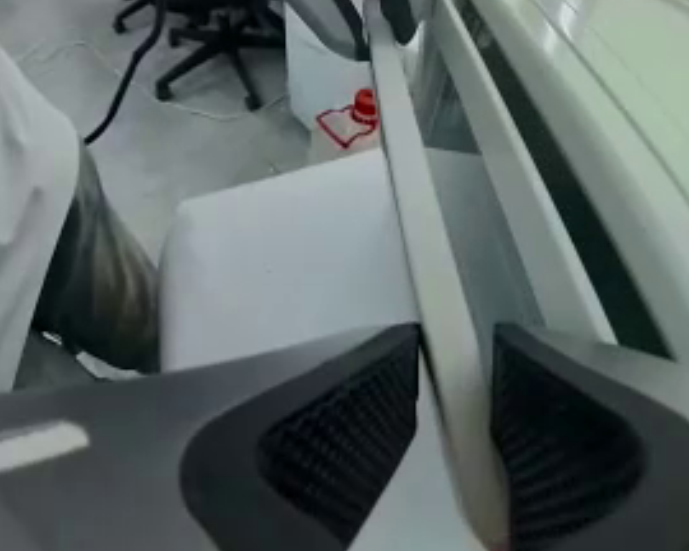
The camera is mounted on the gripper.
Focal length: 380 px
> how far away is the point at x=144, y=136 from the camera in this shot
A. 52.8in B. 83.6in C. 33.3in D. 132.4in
A
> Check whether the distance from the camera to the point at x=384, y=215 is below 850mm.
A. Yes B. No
A
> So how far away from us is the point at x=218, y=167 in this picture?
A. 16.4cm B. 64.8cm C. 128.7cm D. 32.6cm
C
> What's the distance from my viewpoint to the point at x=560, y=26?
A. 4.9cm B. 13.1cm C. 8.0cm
B
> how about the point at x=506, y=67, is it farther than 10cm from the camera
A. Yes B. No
A
